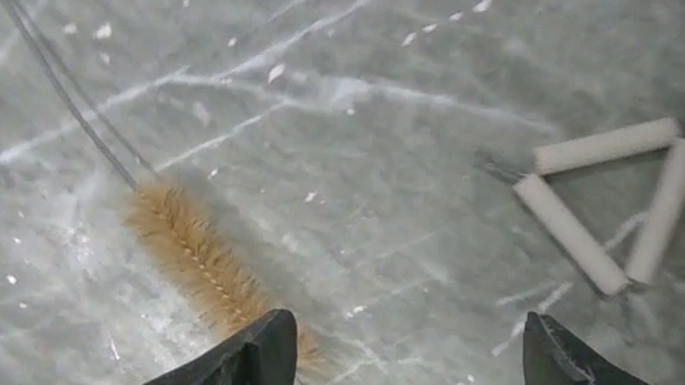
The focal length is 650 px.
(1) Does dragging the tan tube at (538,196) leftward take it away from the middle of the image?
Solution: No
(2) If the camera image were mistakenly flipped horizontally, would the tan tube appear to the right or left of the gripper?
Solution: Left
